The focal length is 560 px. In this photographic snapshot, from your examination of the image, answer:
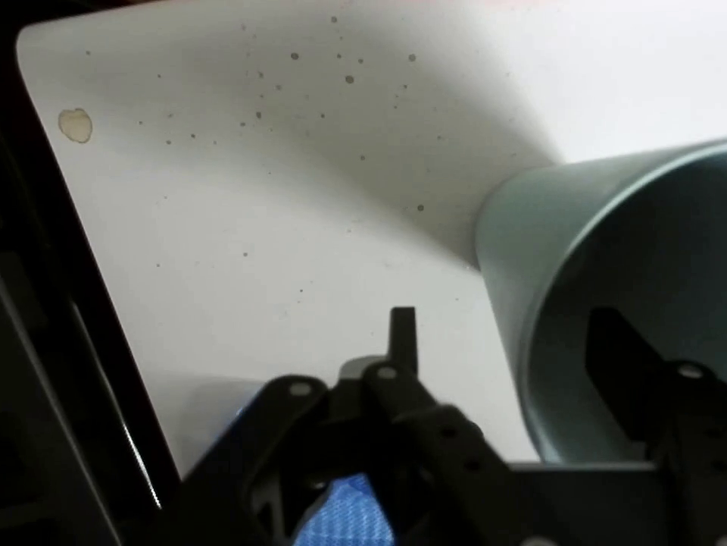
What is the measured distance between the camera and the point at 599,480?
0.090 m

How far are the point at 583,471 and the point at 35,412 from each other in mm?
210

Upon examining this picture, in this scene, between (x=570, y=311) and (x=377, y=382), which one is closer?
(x=377, y=382)

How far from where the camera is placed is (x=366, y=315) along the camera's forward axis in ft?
0.813

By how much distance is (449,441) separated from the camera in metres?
0.091

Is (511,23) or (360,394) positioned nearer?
(360,394)

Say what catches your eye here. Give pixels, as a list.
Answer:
- cup wall [522,227]

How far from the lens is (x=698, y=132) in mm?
224

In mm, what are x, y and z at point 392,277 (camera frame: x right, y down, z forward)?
(13, 2, 242)

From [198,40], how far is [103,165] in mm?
62

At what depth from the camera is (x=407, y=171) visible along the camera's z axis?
0.227 metres

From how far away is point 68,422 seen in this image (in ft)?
0.753

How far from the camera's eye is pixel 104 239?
23.6 cm

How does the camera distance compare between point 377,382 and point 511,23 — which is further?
point 511,23

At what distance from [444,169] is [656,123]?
9.0 cm

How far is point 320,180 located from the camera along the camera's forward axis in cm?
22.8

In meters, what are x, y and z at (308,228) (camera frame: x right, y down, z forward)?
(-0.023, -0.019, 0.235)

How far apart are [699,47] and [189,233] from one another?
21.9 centimetres
